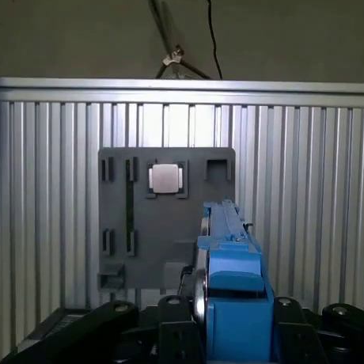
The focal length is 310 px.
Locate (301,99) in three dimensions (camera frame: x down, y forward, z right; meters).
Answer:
(-0.124, 0.462, 0.179)

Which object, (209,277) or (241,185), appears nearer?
(209,277)

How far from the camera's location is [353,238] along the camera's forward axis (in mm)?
458

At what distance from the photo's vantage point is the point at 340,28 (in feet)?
3.97

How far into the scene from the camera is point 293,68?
1.22 m

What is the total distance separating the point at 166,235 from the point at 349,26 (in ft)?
4.01

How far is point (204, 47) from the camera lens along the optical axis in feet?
4.05

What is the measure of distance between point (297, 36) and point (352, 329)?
1340mm

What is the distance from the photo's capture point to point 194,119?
1.557 feet

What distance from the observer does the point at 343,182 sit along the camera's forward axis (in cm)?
45.9

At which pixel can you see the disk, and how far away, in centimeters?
[199, 296], 11.8 centimeters

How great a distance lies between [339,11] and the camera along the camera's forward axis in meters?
1.21

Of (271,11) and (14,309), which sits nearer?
(14,309)

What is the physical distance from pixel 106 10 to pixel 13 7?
1.242ft

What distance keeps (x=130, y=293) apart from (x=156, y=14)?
21.54 inches

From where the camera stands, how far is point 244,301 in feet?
0.36

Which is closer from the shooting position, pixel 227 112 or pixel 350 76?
pixel 227 112

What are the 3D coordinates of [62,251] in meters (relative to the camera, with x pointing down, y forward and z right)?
(0.107, 0.491, -0.184)
